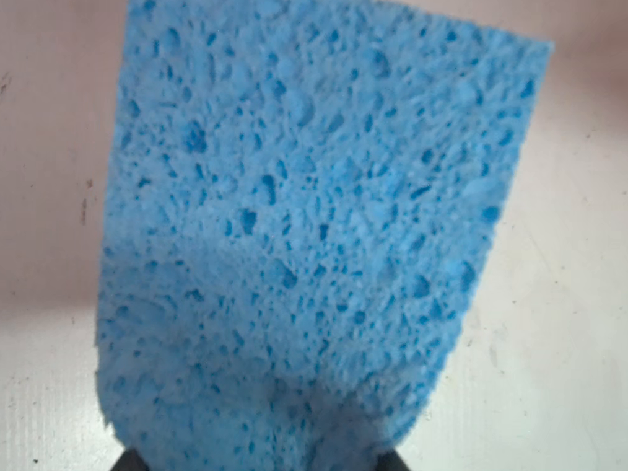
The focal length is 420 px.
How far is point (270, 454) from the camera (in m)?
0.084
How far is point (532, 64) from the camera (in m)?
0.064
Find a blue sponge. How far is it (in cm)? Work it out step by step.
Pixel: (302, 207)
Opposite edges: (100, 256), (454, 345)
Size in the image = sqrt((454 - 100)^2 + (345 - 256)^2) = 365 px
Physical size: about 6.7 cm
Distance from the camera = focal length * physical size / size in the image = 420 * 6.7 / 365 = 7.7 cm
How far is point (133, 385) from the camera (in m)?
0.079
